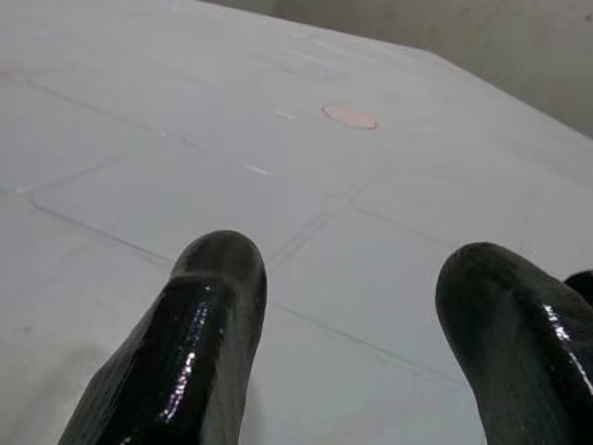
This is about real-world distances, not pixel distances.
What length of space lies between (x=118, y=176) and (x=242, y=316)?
0.21 meters

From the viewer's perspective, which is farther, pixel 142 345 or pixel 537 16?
pixel 537 16

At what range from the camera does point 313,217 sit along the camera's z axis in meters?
0.29

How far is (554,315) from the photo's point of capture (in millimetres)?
70

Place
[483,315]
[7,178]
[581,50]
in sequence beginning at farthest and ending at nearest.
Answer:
[581,50]
[7,178]
[483,315]

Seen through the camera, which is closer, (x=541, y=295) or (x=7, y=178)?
(x=541, y=295)

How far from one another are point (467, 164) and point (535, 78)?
560 mm

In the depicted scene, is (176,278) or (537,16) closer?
(176,278)

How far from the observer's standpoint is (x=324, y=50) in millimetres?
719

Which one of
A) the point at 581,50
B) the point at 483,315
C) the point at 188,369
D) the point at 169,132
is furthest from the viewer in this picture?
the point at 581,50

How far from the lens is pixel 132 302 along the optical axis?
19.9 cm

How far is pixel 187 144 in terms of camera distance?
32.9 centimetres

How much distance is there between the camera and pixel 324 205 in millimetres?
308

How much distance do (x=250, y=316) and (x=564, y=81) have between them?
0.94 m

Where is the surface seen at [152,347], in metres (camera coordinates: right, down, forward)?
(-0.017, 0.015, 0.065)

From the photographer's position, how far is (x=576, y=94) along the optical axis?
870mm

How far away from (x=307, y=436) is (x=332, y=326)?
56 mm

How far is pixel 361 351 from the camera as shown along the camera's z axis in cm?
20.9

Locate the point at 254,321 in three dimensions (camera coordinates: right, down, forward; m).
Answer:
(-0.007, 0.017, 0.093)

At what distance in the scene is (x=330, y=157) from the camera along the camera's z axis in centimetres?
37.4

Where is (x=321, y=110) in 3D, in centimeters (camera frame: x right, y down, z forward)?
(2.1, -9.5, 46.3)

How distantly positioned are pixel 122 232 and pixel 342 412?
121 mm

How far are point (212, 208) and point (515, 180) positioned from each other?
287 millimetres
